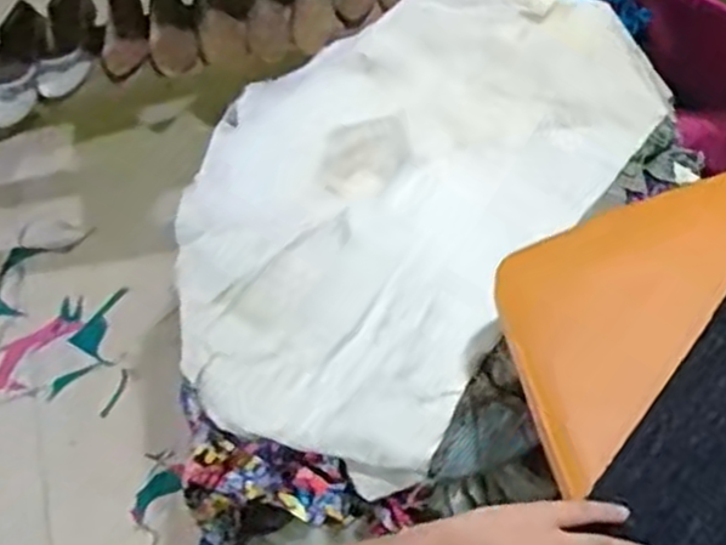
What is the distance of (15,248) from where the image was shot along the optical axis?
73.76 inches

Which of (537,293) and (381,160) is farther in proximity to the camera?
(381,160)

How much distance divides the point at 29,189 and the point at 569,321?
1465mm

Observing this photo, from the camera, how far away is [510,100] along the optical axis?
0.99 metres

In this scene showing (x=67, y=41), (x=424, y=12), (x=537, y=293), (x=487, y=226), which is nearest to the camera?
(x=537, y=293)

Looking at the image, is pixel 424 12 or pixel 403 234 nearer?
pixel 403 234

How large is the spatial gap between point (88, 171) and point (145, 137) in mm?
137

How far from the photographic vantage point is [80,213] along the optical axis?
6.299ft

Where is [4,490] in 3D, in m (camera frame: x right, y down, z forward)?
(-0.564, 0.354, 1.625)

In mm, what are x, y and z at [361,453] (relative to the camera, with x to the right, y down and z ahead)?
(3, 185, 943)

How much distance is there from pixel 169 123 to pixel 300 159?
110.6 centimetres

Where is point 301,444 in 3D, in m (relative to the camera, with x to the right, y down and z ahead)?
(-0.057, 0.178, 0.966)

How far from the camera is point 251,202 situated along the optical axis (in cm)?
102.7

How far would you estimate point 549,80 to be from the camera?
3.292ft

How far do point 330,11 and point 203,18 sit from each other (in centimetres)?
23.3

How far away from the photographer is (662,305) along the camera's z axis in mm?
749

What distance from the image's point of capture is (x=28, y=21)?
171.3cm

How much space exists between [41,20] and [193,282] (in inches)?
33.65

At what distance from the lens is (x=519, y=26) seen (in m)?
1.06

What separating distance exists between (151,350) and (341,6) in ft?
2.40

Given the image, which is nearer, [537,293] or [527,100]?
[537,293]

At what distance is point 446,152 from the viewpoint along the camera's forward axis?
96.5cm

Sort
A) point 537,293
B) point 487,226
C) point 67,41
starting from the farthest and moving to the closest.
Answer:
point 67,41, point 487,226, point 537,293
